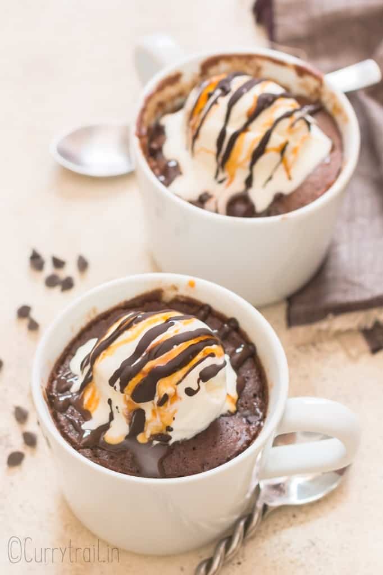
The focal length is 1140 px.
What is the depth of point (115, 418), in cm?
39.0
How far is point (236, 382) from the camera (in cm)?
41.1
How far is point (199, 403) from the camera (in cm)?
38.4
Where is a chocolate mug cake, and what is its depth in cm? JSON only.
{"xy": [159, 388], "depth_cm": 37.9}
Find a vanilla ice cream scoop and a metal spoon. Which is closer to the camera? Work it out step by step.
Vanilla ice cream scoop: at (241, 142), depth ≈ 46.3 cm
Metal spoon: at (115, 138), depth ≈ 54.8 cm
Comparison: 46.3 < 54.8
Answer: vanilla ice cream scoop
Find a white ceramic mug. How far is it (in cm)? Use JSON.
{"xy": [207, 489], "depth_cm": 37.5}
